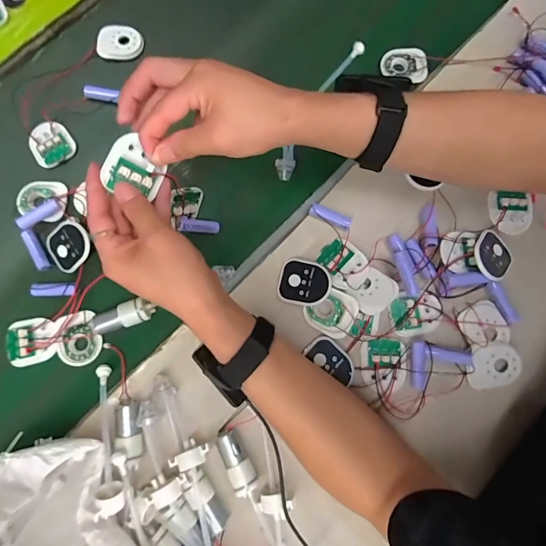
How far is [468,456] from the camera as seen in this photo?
40.5 cm

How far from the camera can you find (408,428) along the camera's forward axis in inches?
16.80

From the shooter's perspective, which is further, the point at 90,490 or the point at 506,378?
the point at 506,378

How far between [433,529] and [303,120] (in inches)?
12.69

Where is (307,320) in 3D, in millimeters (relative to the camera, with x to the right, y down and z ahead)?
(38, 53, 418)

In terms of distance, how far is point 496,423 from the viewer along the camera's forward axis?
42.3 centimetres

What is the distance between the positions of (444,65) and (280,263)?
1.079 ft

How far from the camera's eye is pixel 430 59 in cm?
48.8

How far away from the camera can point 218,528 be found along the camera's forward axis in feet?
1.218

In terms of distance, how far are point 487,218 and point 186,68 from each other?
365 millimetres

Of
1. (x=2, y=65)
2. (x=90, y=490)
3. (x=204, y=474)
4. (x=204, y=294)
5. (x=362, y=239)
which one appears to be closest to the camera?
(x=204, y=294)

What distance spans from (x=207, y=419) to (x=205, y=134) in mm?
291

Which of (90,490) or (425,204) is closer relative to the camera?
(90,490)

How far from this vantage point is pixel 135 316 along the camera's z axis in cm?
41.1

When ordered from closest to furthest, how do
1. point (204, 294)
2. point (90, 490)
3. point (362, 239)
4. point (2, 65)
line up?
point (204, 294) → point (90, 490) → point (362, 239) → point (2, 65)

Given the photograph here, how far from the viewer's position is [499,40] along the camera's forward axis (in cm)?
49.4

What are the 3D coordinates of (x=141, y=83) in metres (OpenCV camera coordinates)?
(-0.109, -0.158, 0.314)

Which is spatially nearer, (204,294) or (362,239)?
(204,294)

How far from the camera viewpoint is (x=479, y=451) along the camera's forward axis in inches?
16.04

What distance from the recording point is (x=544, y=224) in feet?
1.468

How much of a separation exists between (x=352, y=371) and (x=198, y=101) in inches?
11.90

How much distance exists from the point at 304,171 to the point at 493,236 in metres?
0.233

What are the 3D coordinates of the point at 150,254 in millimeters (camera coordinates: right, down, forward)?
(-97, -15, 299)
